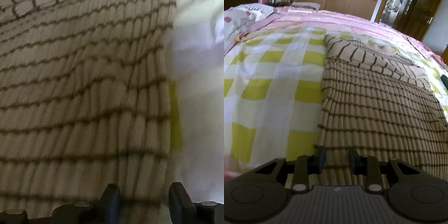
> How far from the camera would you say the surface at [166, 100] is?
Approximately 19.2 centimetres.
> Any idea how far the surface at [170, 118] is from the surface at [79, 175]?
Approximately 6.7 centimetres.
> Report the point-to-point distance between the surface at [182, 127] and the surface at [139, 29].
Approximately 10.3 centimetres.
> Estimate how far from the lens the surface at [79, 175] is.
Approximately 18.9 centimetres.
